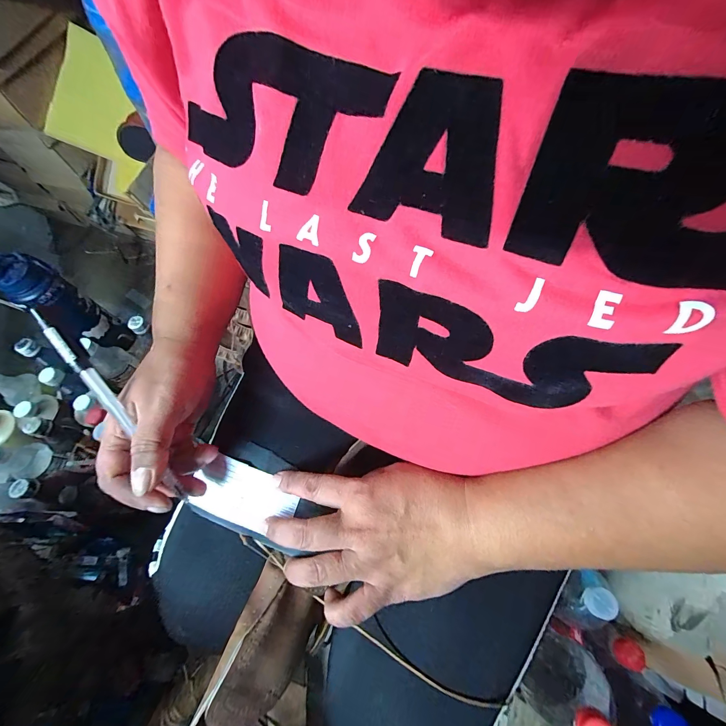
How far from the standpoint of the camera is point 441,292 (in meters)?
0.128

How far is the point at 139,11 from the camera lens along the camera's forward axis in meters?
0.151

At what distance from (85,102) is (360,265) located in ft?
3.333

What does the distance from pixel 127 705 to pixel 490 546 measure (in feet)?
2.209

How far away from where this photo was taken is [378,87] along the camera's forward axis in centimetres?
12.4

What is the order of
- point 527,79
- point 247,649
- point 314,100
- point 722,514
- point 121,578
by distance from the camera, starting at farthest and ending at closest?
1. point 121,578
2. point 247,649
3. point 722,514
4. point 314,100
5. point 527,79

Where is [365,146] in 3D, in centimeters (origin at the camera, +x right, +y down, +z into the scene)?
(0.1, -8.5, 13.0)

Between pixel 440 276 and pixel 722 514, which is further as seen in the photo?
pixel 722 514

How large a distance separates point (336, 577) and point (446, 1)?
276 millimetres

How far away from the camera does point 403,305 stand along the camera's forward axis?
14.4 centimetres

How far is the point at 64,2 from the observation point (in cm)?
64.5

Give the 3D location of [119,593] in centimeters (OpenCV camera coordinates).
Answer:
(-40.9, 38.8, 55.9)

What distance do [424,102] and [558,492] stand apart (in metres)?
0.209

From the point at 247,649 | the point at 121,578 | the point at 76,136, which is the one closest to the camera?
the point at 247,649

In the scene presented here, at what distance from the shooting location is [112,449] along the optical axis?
231 millimetres

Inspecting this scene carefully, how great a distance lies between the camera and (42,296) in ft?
2.037

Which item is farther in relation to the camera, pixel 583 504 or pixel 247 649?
pixel 247 649

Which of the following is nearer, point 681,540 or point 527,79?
point 527,79

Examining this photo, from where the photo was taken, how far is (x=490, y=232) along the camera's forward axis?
0.117 meters

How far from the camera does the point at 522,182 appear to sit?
110 millimetres

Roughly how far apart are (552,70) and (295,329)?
16.6cm

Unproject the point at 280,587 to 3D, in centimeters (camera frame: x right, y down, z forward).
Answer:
(-6.1, 16.4, 24.3)

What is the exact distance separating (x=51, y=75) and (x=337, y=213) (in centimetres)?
98.6
